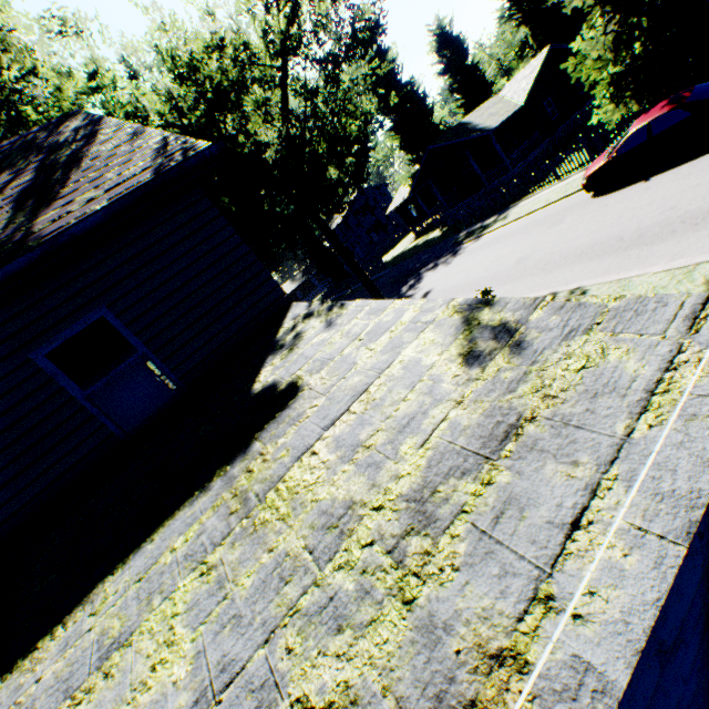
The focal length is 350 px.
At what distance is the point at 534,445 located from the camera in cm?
148

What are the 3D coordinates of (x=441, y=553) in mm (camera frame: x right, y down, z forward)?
(329, 752, 1341)

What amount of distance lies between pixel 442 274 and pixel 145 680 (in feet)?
67.9

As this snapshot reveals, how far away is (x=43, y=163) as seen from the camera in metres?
6.55

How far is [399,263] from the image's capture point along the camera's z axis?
35906 millimetres

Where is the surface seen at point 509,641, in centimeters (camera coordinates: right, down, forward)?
(45, 84, 104)

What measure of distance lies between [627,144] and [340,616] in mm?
17170

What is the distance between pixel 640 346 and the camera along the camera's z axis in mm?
1570

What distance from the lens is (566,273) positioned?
1064 cm

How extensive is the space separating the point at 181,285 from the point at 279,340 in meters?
1.85

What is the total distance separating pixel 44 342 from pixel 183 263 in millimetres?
1977

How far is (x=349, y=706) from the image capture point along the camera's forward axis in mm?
1125

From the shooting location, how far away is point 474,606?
1150mm

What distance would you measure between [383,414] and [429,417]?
1.09 ft

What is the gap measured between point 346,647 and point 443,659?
0.37 m

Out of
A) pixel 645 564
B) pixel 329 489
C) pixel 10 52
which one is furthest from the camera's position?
pixel 10 52

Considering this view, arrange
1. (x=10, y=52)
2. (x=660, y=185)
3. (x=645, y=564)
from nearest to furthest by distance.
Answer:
(x=645, y=564) → (x=10, y=52) → (x=660, y=185)

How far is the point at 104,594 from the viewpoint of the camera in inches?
91.6

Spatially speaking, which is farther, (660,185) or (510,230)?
(510,230)

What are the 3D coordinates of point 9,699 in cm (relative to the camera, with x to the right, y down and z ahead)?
(-198, 198, 203)

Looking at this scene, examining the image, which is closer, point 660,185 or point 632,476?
point 632,476

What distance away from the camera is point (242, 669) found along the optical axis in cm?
141

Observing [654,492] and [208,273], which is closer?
[654,492]
